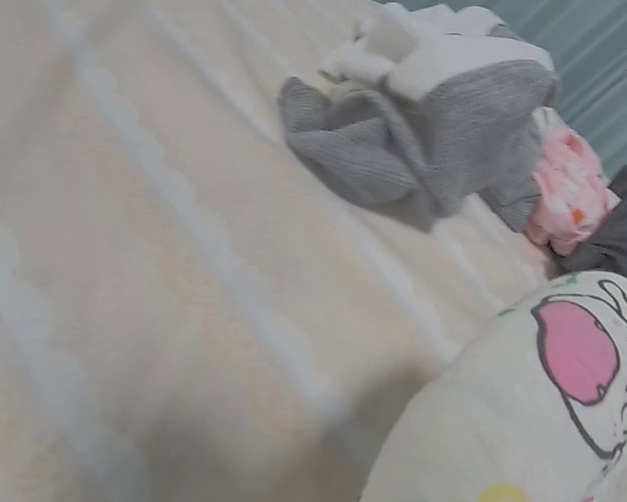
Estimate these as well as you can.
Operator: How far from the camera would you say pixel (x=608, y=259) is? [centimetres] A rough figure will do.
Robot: 26cm.
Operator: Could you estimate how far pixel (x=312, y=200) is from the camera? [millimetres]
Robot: 200mm.
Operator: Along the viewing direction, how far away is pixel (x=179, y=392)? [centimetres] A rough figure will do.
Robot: 11cm.
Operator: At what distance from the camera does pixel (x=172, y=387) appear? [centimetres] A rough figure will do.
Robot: 11cm.
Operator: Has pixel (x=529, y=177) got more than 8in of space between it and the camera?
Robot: Yes.
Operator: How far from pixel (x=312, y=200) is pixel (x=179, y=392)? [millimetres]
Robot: 122mm.
